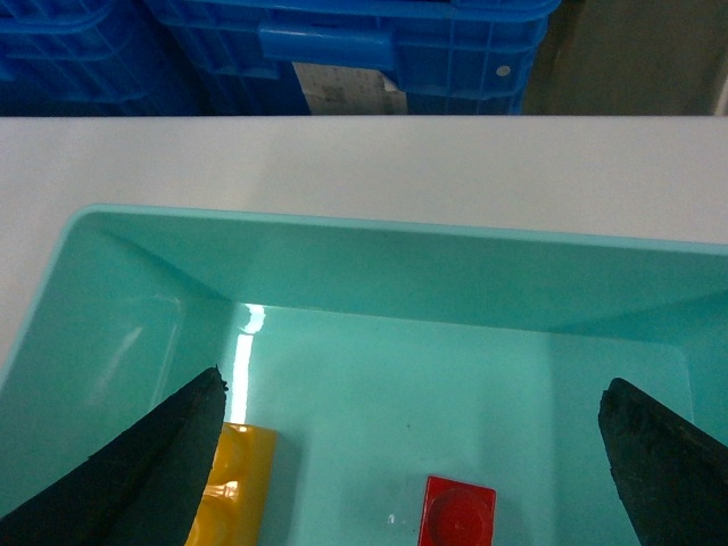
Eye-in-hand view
[request] how far ahead along the gripper direction is the red block at (458, 509)
[reply] 1.3 in
[request] With respect to the gripper, is the red block at (458, 509) located on the left or on the right?
[reply] right
